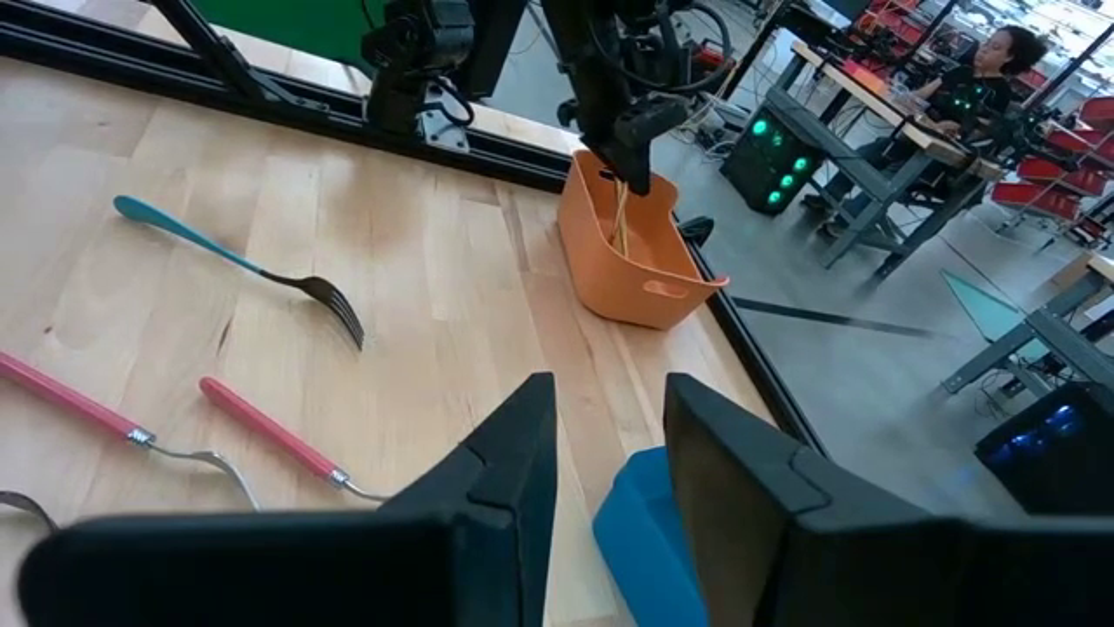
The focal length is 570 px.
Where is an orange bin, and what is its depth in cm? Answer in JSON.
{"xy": [636, 277], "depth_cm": 51.1}
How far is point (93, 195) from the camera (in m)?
0.406
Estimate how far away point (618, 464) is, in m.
0.433
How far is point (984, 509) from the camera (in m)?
2.203
